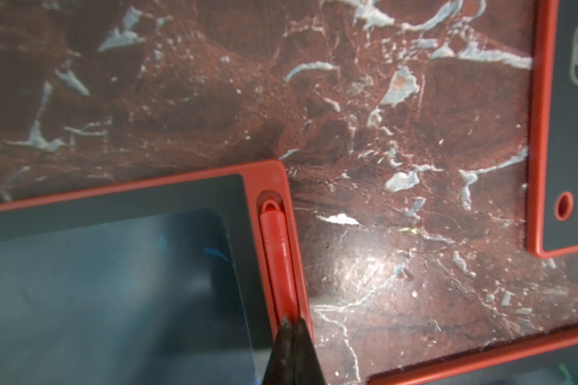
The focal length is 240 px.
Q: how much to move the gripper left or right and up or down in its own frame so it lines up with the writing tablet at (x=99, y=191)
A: The in-plane displacement from the gripper axis to the writing tablet at (x=99, y=191) amounts to 66 millimeters to the left and 51 millimeters up.
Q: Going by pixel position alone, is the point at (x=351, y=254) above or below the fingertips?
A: The point at (x=351, y=254) appears above the fingertips in the 2D image.
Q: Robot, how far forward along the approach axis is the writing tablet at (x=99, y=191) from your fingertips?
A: Along the gripper's pointing direction, the writing tablet at (x=99, y=191) lies ahead of the fingertips by 11 millimeters.
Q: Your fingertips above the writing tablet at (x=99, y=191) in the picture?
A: No.
